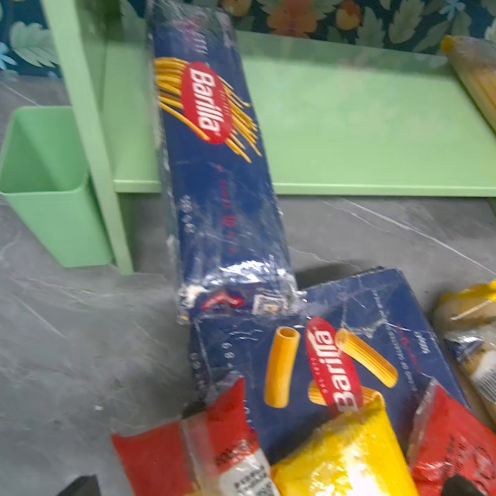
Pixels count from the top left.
State whether the yellow bag at (345,485) lies to the right or left of the dark blue spaghetti box at (228,245) as seen in the image.
Answer: right
Can you tell me if the dark blue spaghetti box at (228,245) is narrow enough for a gripper that opens to 0.12 m? Yes or no?
Answer: yes
For moving the dark blue spaghetti box at (228,245) to the wide Barilla box at (355,349), state the direction in the image: up or down.
Answer: down
Horizontal direction for moving the wide Barilla box at (355,349) to the dark blue spaghetti box at (228,245)? (left/right)
Answer: left
